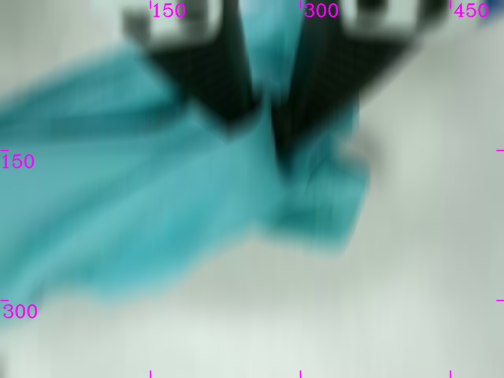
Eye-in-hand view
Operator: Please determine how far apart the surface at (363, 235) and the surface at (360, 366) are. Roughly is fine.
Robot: 0.08 m
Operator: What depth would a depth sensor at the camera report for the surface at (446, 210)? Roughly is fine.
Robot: 0.22 m
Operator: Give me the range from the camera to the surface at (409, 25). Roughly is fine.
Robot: 0.07 m
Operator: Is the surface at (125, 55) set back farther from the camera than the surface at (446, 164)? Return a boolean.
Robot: false
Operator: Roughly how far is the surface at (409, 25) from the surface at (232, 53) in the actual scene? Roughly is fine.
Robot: 0.04 m
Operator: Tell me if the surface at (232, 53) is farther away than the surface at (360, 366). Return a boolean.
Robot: false
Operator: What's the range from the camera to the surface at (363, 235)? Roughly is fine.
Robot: 0.21 m
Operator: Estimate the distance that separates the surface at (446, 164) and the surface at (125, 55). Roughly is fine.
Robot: 0.20 m
